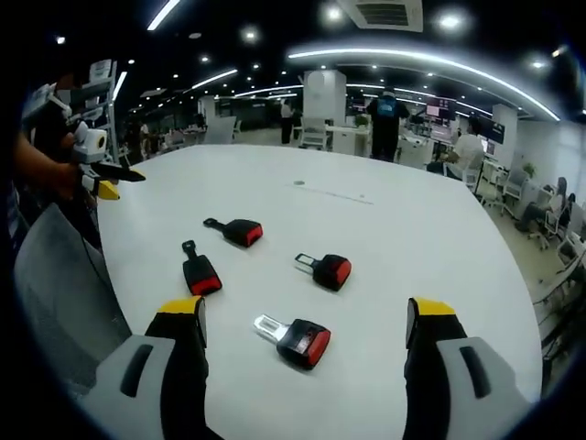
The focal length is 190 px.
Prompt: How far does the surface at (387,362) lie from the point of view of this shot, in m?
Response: 0.160

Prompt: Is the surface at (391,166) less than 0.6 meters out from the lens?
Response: no

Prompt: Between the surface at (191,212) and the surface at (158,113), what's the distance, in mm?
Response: 6565

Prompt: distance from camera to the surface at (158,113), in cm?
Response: 430.9

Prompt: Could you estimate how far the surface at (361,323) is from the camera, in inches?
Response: 8.5

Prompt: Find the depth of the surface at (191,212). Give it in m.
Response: 0.481

